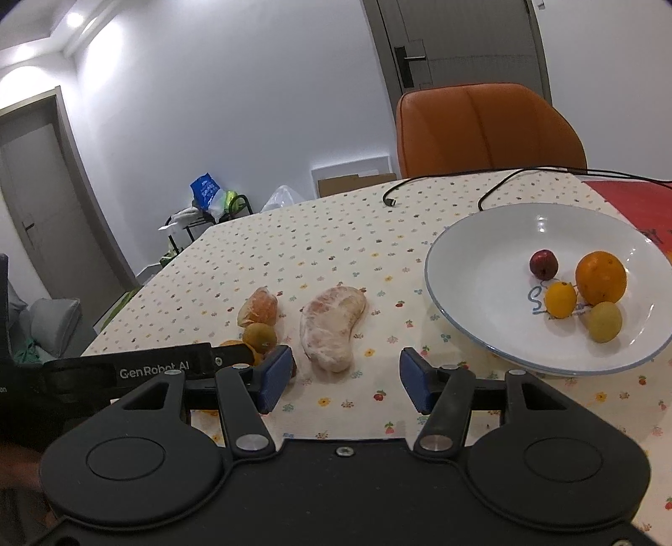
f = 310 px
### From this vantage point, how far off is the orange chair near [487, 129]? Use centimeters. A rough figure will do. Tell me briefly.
The orange chair near [487, 129] sits about 58 centimetres away.

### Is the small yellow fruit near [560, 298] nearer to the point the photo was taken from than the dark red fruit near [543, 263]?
Yes.

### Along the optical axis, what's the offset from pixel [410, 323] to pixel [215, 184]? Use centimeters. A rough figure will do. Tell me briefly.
I'd say 158 centimetres.

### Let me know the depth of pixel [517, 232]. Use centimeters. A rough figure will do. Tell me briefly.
I'd estimate 26 centimetres.

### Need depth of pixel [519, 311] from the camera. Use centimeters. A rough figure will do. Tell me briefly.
About 20 centimetres.

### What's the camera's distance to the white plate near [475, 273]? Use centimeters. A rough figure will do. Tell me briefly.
The white plate near [475, 273] sits about 24 centimetres away.

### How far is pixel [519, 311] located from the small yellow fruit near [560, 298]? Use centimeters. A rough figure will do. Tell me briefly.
Roughly 3 centimetres.

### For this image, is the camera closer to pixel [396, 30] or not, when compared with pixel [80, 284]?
Yes.

